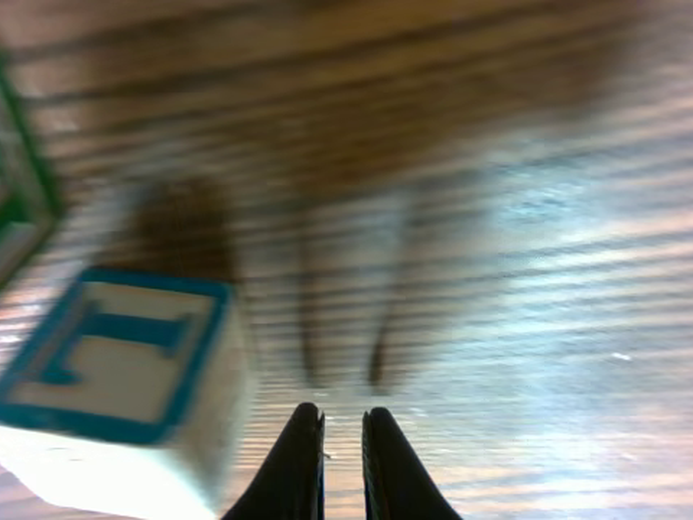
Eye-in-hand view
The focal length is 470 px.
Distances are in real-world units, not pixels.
Q1. What's the spatial distance between the point at (x=152, y=426) and the point at (x=400, y=496)?
A1. ~3.4 centimetres

Q2. Please tell me the depth of the point at (x=182, y=399) as seen from the camera.
A2. ~6.6 centimetres

Q3. Tell me how far into the scene the point at (x=445, y=279) sits, measured from the camera.
A3. ~7.5 centimetres

Q4. distance from camera to the point at (x=152, y=426)?
A4. ~6.3 centimetres

Q5. What distance separates the point at (x=334, y=266) from the camera?
A5. ~7.6 centimetres

Q6. camera to the point at (x=594, y=330) distance pls
A6. ~7.9 centimetres

Q7. So how far away from us is the point at (x=400, y=496) in this picture?
A7. ~6.1 centimetres

